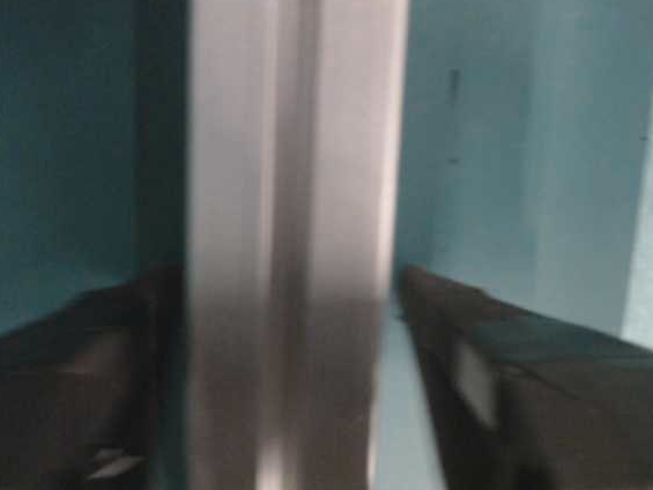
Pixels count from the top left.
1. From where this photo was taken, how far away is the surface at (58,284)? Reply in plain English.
155 mm.
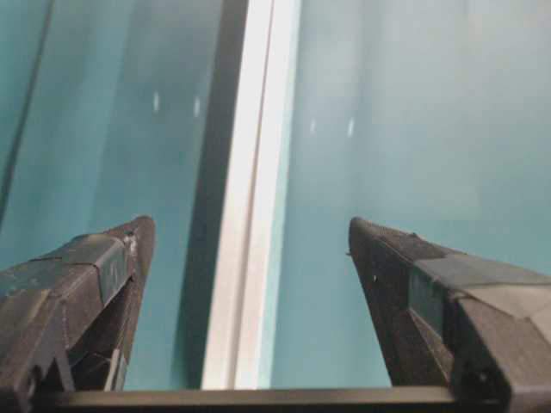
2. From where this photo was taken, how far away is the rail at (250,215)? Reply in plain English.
365 mm.
